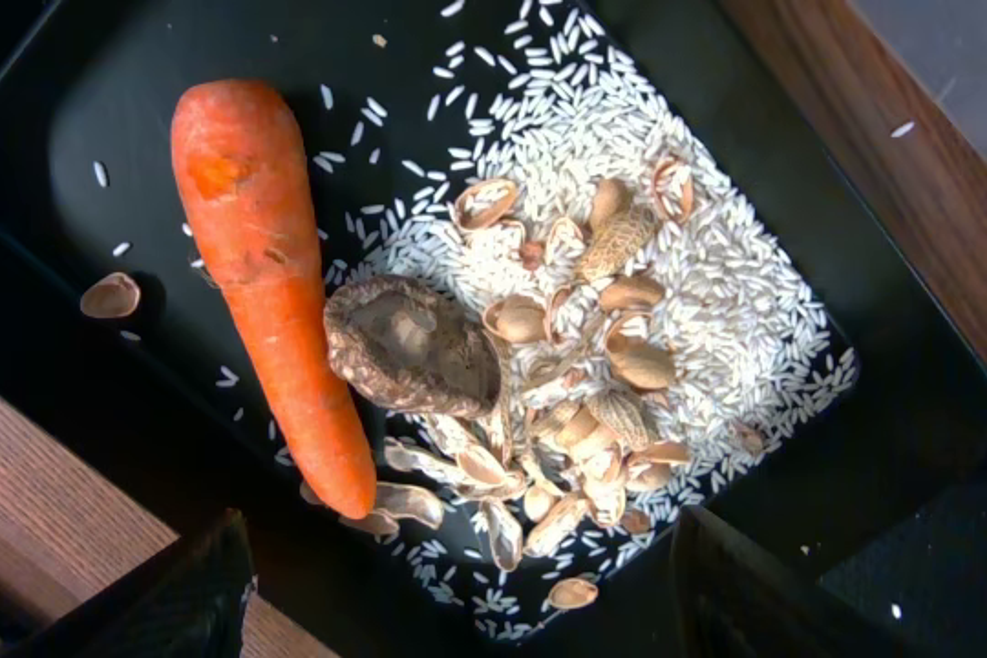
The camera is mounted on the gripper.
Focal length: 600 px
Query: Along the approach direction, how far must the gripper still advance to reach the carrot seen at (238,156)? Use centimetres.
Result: 7.4 centimetres
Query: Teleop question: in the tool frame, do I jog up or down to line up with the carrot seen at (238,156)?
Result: up
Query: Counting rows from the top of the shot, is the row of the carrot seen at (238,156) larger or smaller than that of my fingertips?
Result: smaller
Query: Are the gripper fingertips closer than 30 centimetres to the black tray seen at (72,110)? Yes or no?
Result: yes
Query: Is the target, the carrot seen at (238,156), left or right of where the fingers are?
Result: left
